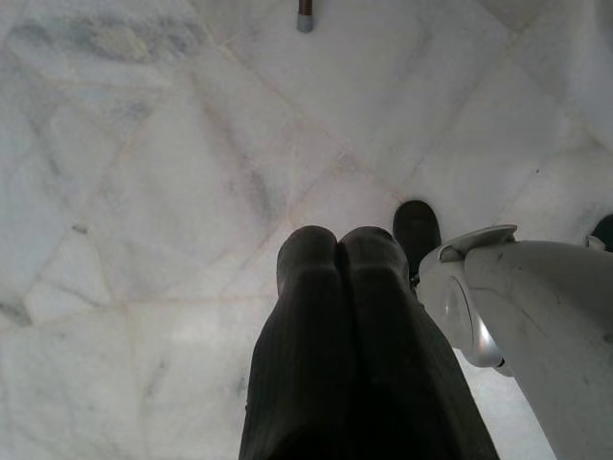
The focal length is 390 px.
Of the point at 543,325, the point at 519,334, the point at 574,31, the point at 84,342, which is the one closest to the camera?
the point at 543,325

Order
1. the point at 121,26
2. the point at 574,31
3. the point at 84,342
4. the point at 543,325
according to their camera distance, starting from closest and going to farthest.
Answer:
1. the point at 543,325
2. the point at 574,31
3. the point at 121,26
4. the point at 84,342

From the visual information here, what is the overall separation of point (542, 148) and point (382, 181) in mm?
235

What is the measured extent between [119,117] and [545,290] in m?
0.70

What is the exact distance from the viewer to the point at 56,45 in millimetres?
682

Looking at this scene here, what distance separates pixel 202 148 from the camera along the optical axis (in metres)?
0.65

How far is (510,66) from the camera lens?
0.57 metres

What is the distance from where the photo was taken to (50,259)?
73.2 cm

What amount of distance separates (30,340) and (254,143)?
0.59 metres

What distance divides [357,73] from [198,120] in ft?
0.88

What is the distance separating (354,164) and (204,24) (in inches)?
13.07

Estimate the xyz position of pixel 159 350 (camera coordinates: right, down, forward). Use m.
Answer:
(-0.275, 0.219, 0.712)

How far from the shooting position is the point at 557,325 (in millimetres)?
156

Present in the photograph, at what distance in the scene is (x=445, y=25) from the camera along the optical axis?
57.8 cm

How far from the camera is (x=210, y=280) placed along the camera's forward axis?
678mm

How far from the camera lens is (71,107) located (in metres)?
0.69

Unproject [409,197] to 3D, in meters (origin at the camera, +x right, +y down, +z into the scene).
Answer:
(0.152, -0.049, 0.609)

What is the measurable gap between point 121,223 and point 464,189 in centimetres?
57.9

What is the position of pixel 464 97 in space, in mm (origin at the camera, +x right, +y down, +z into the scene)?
(227, -196, 583)

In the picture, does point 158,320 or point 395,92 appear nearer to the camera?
point 395,92

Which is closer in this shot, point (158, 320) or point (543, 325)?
point (543, 325)

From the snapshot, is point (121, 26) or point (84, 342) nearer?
point (121, 26)

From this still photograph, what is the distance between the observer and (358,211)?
2.042 ft
